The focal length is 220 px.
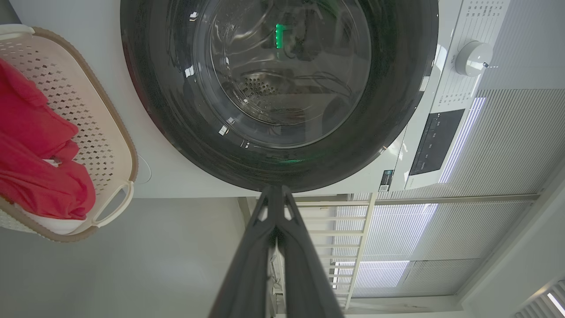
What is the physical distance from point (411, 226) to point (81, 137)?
2.47m

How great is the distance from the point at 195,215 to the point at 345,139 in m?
0.85

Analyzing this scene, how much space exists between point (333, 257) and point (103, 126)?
2291 mm

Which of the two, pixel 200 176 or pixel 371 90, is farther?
pixel 200 176

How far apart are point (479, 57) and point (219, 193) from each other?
1.970 feet

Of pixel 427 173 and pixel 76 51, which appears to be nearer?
pixel 76 51

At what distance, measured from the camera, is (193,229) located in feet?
3.22

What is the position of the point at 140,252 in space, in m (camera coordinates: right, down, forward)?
(-0.442, 0.251, 0.650)

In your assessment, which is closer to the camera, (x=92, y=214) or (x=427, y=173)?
(x=92, y=214)

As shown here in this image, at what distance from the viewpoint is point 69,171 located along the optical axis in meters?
0.35

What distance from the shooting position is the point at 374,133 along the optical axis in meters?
0.39

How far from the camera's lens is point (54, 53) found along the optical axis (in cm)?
32.0

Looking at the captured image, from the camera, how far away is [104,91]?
15.17 inches

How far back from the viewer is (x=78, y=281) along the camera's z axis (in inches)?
17.76

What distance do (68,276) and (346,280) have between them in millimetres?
2610

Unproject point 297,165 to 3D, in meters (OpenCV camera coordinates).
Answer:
(0.028, -0.010, 0.452)

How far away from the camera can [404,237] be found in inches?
87.22

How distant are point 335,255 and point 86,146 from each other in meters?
2.30

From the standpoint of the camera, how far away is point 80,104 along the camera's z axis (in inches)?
15.31

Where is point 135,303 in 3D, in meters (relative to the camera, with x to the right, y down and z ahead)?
(-0.439, 0.392, 0.614)

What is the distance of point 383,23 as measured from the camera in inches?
12.23
